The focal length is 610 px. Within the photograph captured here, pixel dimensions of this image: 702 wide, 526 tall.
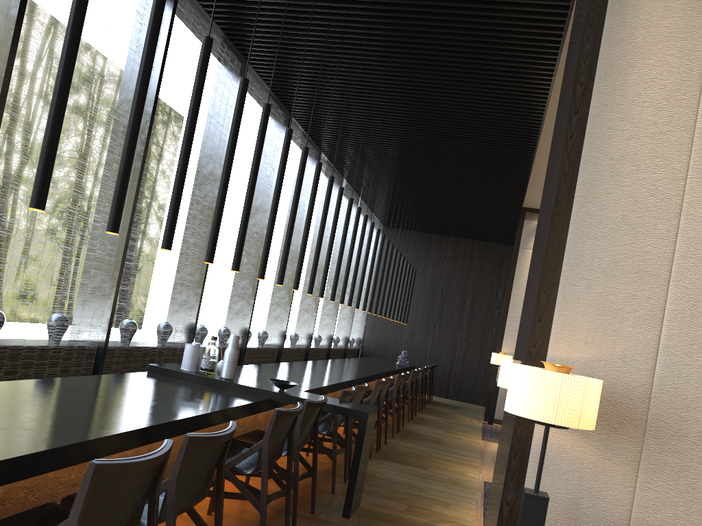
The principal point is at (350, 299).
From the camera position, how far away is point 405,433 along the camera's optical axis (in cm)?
846

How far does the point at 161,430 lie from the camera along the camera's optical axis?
3.01 m

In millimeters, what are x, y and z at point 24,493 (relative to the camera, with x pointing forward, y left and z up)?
(2633, 1417, -845)

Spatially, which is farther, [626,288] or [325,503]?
[325,503]

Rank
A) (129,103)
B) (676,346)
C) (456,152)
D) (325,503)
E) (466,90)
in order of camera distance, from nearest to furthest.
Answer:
(676,346), (325,503), (129,103), (466,90), (456,152)

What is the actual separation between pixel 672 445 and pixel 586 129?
1.54 metres

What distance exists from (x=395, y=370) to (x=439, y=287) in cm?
469

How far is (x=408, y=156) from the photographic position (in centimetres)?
891

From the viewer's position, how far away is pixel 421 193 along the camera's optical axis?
11.1 metres

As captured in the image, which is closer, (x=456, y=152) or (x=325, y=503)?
(x=325, y=503)

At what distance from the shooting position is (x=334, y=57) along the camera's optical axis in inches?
239

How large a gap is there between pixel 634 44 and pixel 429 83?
11.5ft

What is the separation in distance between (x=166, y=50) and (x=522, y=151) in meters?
4.58

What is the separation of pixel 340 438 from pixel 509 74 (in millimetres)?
3719

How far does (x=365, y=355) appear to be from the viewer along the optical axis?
15195 millimetres

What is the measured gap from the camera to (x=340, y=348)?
13351 mm

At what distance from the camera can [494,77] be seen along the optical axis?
5816 millimetres

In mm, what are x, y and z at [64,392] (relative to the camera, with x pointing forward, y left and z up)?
(3312, 1566, -513)

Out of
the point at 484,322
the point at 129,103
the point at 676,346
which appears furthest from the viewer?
the point at 484,322

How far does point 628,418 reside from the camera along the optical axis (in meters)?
2.81

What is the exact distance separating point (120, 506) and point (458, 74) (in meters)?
5.18

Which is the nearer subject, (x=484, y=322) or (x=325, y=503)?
(x=325, y=503)

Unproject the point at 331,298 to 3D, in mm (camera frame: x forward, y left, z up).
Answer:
(7215, 232, 8)
